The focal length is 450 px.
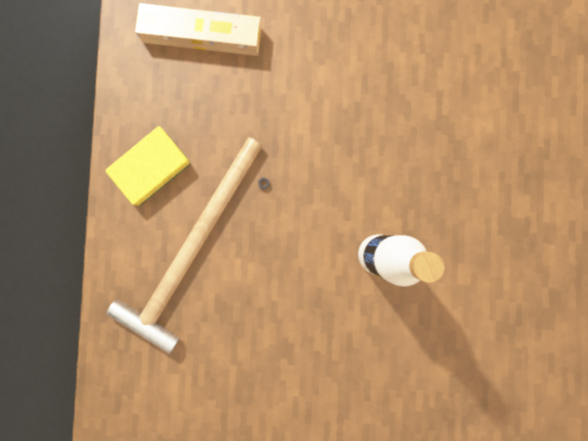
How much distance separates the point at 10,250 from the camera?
3.368 ft

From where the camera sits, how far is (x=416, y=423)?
26.99 inches

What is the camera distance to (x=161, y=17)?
0.650 m

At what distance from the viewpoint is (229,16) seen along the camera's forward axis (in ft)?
2.142

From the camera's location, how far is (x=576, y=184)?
2.301 feet

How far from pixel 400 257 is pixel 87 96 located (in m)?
1.256

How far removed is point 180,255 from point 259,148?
0.198 m

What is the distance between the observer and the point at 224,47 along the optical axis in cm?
67.1

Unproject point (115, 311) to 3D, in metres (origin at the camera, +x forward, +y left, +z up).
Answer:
(0.649, 0.261, -0.133)

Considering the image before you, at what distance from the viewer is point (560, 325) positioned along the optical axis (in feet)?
2.282

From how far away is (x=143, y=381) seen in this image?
0.674 metres

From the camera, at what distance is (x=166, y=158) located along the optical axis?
65.3cm

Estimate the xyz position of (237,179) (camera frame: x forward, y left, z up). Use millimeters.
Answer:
(663, 84, 61)

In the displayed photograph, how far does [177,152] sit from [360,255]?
1.015ft

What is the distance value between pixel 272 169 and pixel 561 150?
17.16 inches

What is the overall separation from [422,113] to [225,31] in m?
0.321

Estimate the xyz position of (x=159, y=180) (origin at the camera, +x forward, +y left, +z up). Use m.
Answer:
(0.652, 0.198, 0.060)
